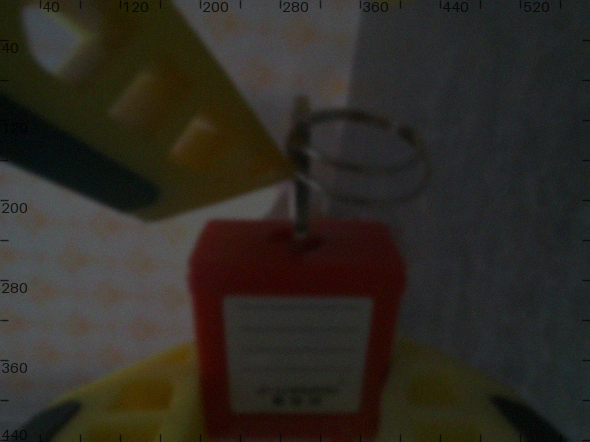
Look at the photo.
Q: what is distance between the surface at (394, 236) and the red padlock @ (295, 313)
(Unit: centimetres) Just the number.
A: 33.3
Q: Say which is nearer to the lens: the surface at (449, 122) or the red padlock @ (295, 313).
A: red padlock @ (295, 313)
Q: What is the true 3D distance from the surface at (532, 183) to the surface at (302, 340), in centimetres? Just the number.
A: 19.4
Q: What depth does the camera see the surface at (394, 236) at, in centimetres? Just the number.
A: 37.9
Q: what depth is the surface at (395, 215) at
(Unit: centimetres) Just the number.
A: 38.0
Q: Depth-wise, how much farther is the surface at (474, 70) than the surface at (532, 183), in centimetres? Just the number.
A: 6.3
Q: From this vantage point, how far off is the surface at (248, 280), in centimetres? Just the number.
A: 6.1
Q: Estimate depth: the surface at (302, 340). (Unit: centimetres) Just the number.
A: 6.5
